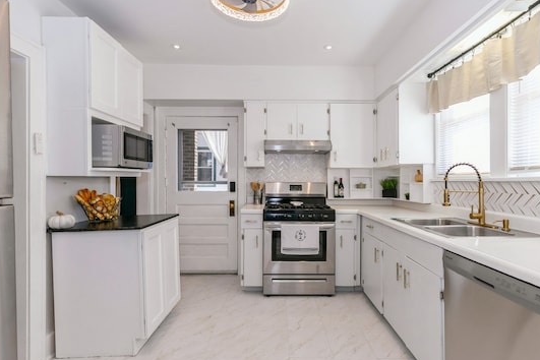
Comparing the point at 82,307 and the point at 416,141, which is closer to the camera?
the point at 82,307

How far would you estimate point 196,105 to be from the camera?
398cm

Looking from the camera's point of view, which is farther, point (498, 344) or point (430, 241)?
point (430, 241)

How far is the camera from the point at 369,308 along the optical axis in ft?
9.53

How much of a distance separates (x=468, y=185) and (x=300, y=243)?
162cm

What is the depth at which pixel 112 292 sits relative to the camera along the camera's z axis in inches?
86.0

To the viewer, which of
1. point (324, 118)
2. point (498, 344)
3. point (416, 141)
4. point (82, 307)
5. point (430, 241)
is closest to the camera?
point (498, 344)

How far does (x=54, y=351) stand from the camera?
2233 mm

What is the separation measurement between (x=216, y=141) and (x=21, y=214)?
233 cm

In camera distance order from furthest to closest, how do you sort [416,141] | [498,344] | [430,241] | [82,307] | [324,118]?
[324,118]
[416,141]
[82,307]
[430,241]
[498,344]

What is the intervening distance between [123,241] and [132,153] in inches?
29.5

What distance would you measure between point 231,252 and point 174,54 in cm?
244

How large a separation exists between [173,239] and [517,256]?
2435 millimetres

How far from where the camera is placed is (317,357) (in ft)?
6.97

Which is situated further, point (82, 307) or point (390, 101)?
point (390, 101)

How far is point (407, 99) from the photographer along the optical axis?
3006 millimetres

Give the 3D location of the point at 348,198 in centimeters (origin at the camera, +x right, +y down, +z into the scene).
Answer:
(98, 24, 383)

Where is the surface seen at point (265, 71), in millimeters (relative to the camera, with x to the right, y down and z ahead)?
(-42, -1262, 3655)

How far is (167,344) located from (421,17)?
317 centimetres

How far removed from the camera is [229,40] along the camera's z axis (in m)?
2.99

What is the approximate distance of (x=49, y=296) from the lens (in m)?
2.23

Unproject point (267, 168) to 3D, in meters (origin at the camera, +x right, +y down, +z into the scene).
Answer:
(-0.02, -0.15, 3.93)

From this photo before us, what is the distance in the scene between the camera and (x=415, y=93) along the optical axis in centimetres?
300
